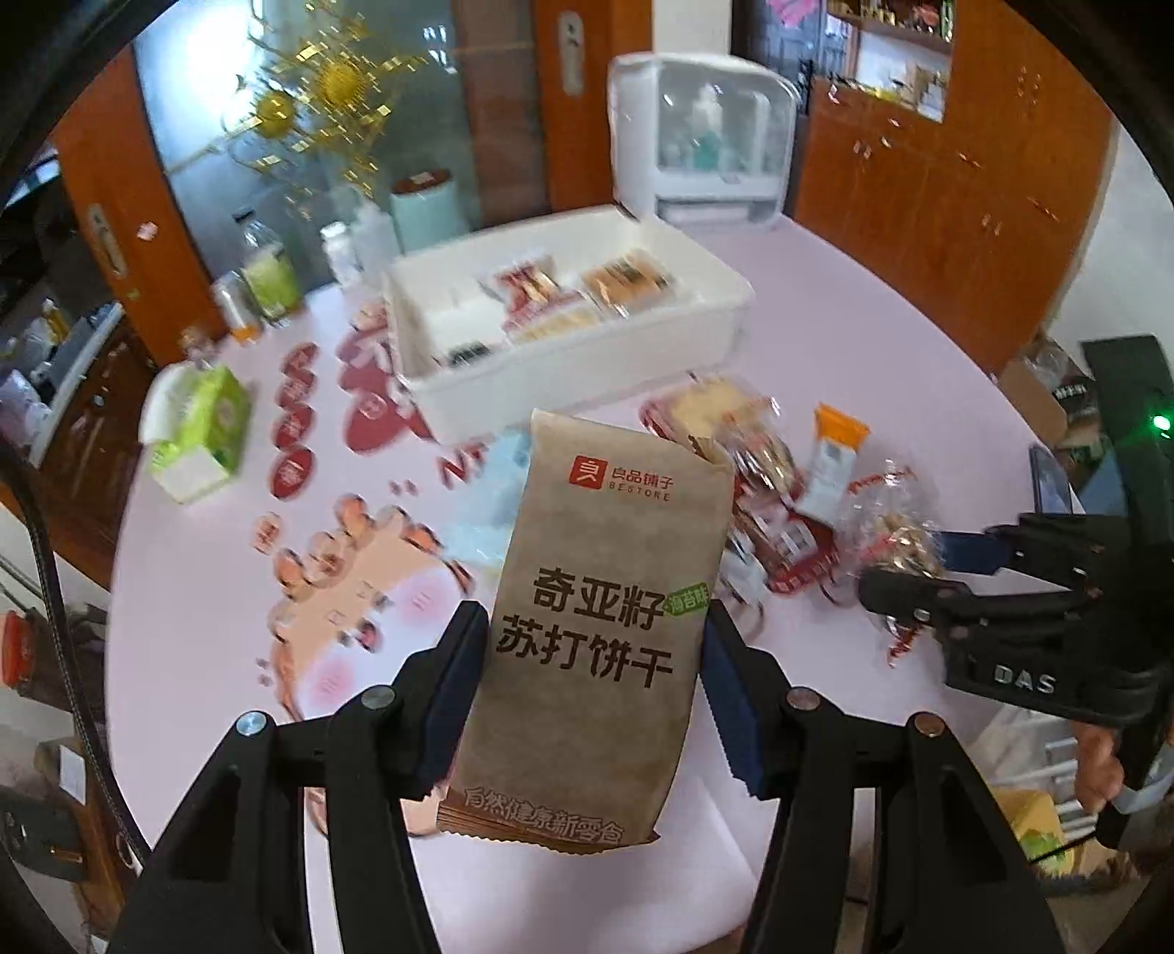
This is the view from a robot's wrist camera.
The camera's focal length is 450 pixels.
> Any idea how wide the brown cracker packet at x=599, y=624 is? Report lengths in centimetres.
5.4 centimetres.
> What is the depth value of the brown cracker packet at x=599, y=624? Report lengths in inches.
4.4 inches.
